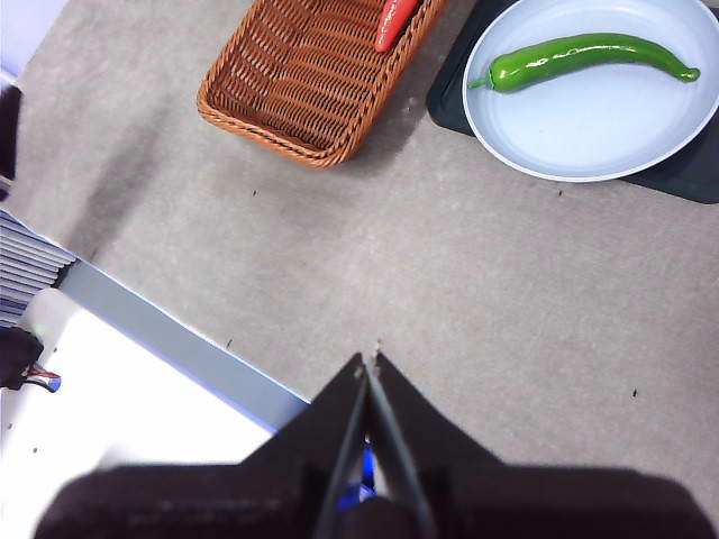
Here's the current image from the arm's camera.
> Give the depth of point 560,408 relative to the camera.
Point 560,408 sits about 37.4 centimetres away.
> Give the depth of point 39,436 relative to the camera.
Point 39,436 sits about 53.6 centimetres away.
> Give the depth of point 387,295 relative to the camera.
Point 387,295 sits about 44.5 centimetres away.
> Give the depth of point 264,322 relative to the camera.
Point 264,322 sits about 47.8 centimetres away.
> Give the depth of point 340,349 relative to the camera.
Point 340,349 sits about 44.5 centimetres away.
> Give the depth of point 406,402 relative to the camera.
Point 406,402 sits about 10.0 centimetres away.
